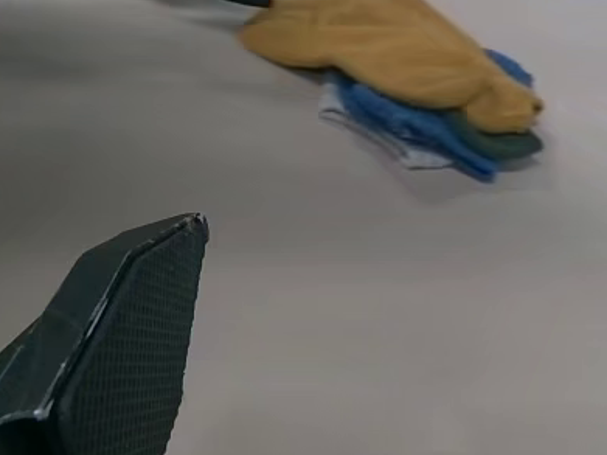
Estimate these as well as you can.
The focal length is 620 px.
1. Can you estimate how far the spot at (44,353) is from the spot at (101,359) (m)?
My estimate is 0.006 metres.
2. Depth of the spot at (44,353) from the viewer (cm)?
I'd say 6.5 centimetres.
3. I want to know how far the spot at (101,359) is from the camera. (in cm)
Somewhere near 6.7 centimetres.
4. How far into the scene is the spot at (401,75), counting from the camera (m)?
It's roughly 0.331 metres from the lens.
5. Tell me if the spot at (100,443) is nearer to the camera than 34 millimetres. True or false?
false
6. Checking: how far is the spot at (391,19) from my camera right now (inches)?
Close to 15.9 inches.
